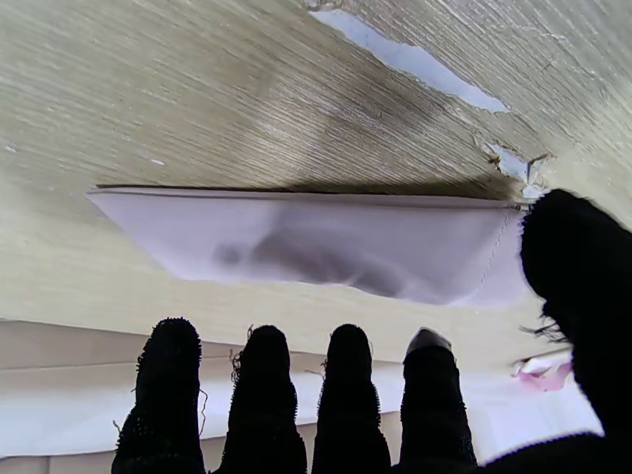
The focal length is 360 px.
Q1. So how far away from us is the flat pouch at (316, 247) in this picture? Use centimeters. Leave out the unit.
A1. 17.7

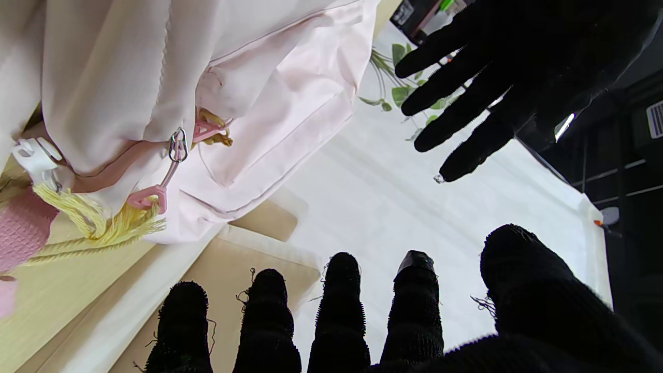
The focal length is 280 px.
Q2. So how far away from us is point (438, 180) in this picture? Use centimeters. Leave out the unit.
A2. 85.9

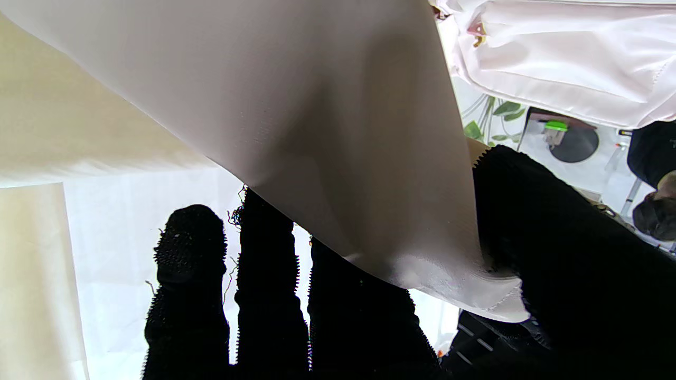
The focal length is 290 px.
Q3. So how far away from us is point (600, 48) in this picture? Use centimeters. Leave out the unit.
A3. 33.8

